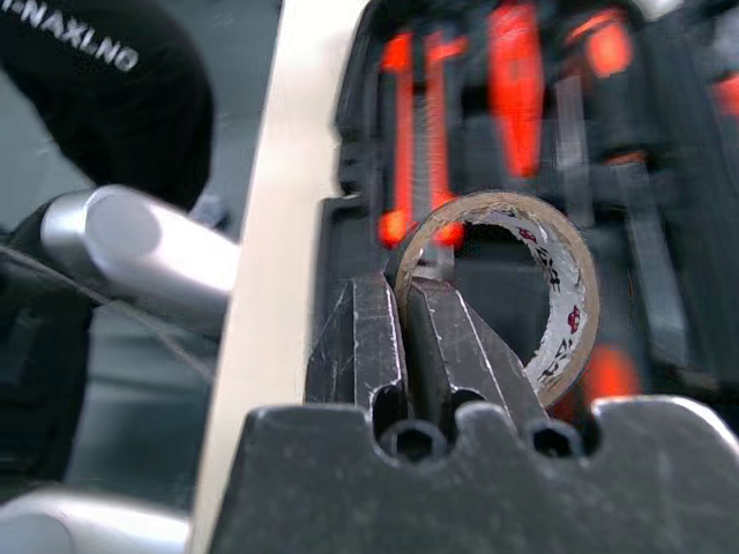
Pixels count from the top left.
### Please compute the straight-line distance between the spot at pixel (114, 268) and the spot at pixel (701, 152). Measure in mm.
Roughly 381 millimeters.

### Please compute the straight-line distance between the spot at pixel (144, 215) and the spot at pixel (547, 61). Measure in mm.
Roughly 325 millimeters.

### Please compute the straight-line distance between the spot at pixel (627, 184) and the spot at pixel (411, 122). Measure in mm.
Roughly 94 millimeters.

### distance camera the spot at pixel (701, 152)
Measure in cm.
Roughly 17.1 centimeters.

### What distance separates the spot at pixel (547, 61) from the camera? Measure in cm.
Roughly 21.9 centimeters.

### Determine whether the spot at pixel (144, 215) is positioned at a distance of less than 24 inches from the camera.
Yes.

